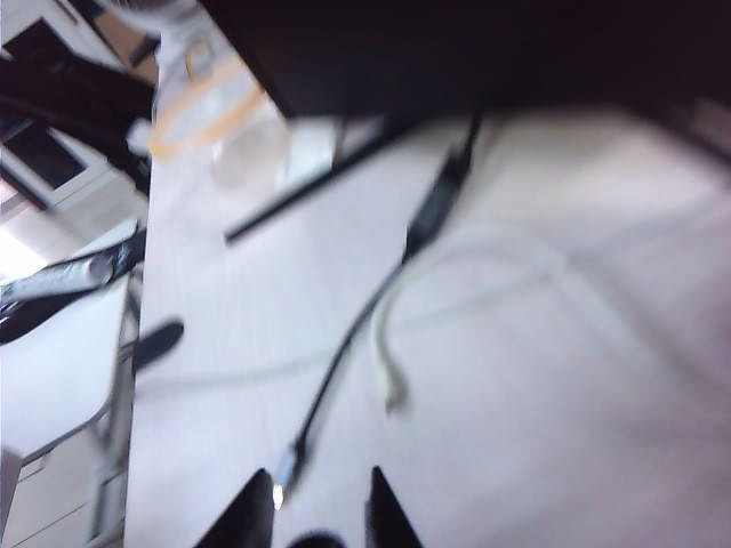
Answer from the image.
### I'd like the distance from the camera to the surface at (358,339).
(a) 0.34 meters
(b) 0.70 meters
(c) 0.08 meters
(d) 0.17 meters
a

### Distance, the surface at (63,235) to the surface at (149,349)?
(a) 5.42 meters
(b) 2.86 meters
b

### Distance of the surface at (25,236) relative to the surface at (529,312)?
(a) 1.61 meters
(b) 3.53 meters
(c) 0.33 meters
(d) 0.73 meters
b

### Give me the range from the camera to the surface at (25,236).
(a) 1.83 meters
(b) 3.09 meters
b

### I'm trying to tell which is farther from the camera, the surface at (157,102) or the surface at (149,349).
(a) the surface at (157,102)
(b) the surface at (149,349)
a

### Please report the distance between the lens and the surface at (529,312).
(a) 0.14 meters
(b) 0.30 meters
b

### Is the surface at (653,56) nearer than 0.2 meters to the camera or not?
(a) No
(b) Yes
a

